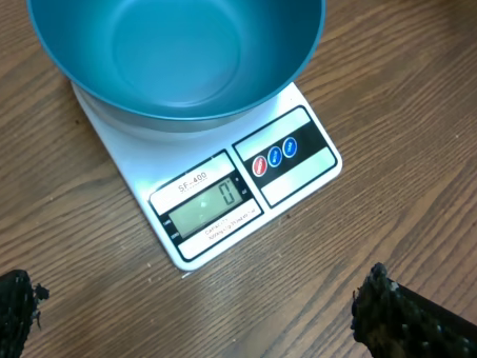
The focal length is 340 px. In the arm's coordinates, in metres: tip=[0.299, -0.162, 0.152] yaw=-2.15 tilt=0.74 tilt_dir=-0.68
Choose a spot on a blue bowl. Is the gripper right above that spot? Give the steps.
Blue bowl: at (183, 48)
Where the gripper would land: (180, 277)
Offset right in the image ≈ -0.004 m
Offset up in the image ≈ 0.159 m
Image right, in the arm's axes = (cos(yaw), sin(yaw)) = (cos(-2.15), sin(-2.15)) = (-0.547, -0.837)
Image up, in the arm's axes = (-sin(yaw), cos(yaw)) = (0.837, -0.547)
Move = offset right * image right + offset up * image up = -0.004 * (-0.547, -0.837) + 0.159 * (0.837, -0.547) = (0.135, -0.084) m
Goal = tip + move = (0.299, -0.162) + (0.135, -0.084) = (0.434, -0.246) m
Distance to move = sqrt(0.135^2 + (-0.084)^2) = 0.159 m
Lined up (within 0.02 m)? 0.159 >= 0.02, so no
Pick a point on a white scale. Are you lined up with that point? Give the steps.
White scale: at (216, 179)
Where the gripper would land: (180, 277)
Offset right in the image ≈ 0.024 m
Offset up in the image ≈ 0.068 m
Image right, in the arm's axes = (cos(yaw), sin(yaw)) = (cos(-2.15), sin(-2.15)) = (-0.547, -0.837)
Image up, in the arm's axes = (-sin(yaw), cos(yaw)) = (0.837, -0.547)
Move = offset right * image right + offset up * image up = 0.024 * (-0.547, -0.837) + 0.068 * (0.837, -0.547) = (0.044, -0.057) m
Goal = tip + move = (0.299, -0.162) + (0.044, -0.057) = (0.343, -0.219) m
Distance to move = sqrt(0.044^2 + (-0.057)^2) = 0.072 m
Lined up (within 0.02 m)? 0.072 >= 0.02, so no
